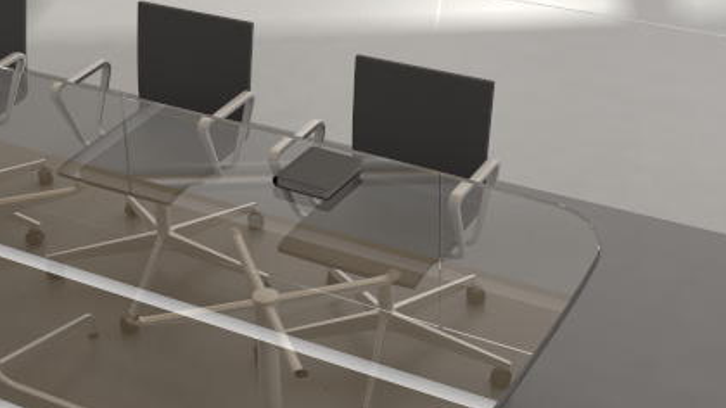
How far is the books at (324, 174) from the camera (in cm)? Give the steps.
Opposite edges: (281, 167), (351, 184)
True size ~ 18.4 cm
Size in pixels = sqrt((351 - 281)**2 + (184 - 167)**2) = 72 px
Focal length ~ 1530 px
Distance = focal length * true size / size in pixels = 1530 * 18.4 / 72 = 391.0 cm
